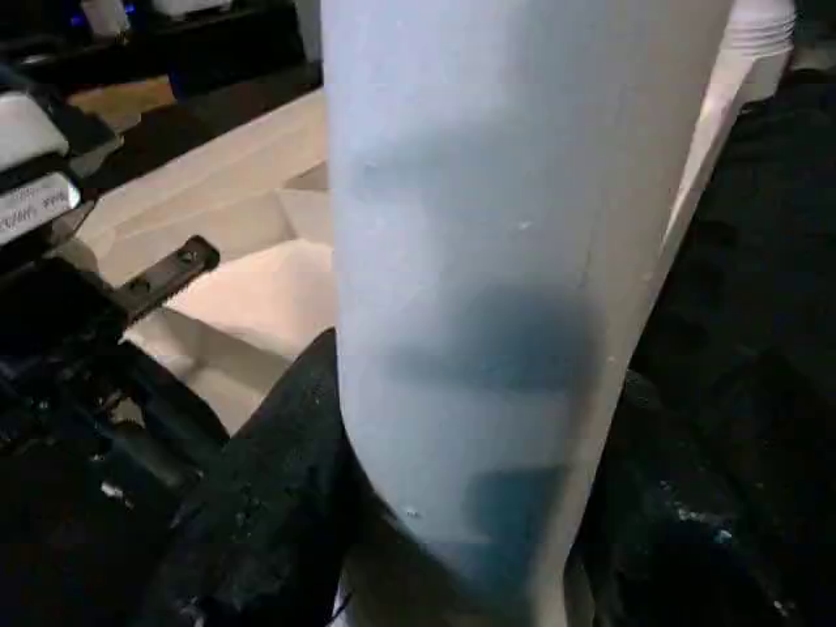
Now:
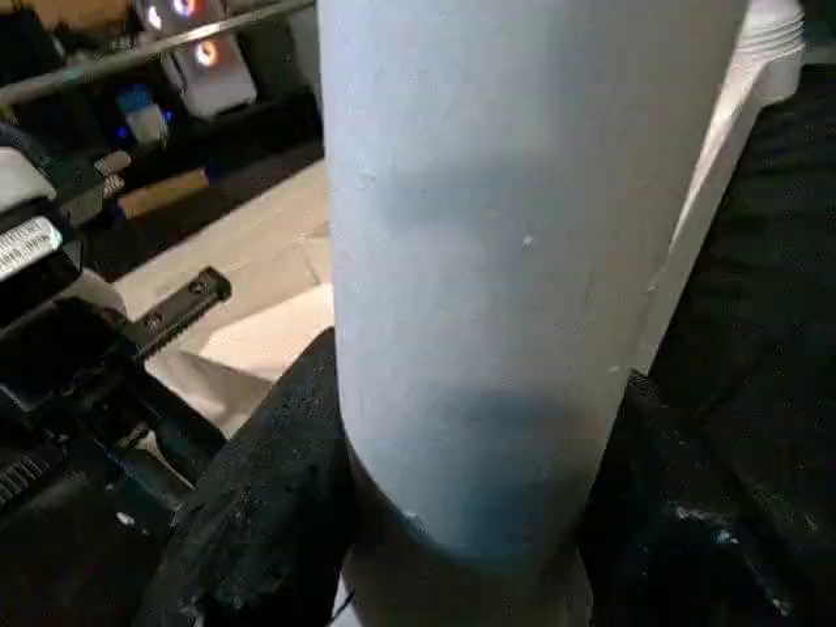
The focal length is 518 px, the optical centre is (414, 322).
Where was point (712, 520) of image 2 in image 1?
on the gripper
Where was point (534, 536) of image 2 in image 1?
on the gripper
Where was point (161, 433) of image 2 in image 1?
[141, 410]
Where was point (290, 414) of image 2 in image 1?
on the gripper
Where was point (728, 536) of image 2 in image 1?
on the gripper
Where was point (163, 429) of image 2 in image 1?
[144, 407]
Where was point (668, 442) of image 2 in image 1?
on the gripper
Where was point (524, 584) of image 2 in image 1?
on the gripper
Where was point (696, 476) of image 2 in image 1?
on the gripper
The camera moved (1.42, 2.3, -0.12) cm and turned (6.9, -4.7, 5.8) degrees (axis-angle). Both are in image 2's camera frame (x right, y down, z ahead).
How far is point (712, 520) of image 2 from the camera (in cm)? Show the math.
Match in image 1: it moves with the camera, so can't triangulate
Estimated depth ~ 5.6 cm
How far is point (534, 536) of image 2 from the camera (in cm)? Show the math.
Match in image 1: it moves with the camera, so can't triangulate
Estimated depth ~ 6.7 cm
